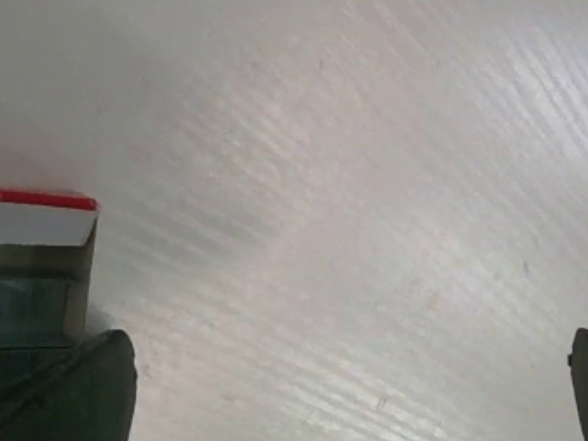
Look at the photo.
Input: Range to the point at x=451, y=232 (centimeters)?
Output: 20.6 cm.
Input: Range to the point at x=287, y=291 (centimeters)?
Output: 17.8 cm.
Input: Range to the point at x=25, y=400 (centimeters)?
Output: 10.8 cm.
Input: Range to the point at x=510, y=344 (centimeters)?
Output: 23.4 cm.
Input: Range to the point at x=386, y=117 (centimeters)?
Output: 18.4 cm.
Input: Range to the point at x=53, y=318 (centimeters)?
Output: 14.3 cm.
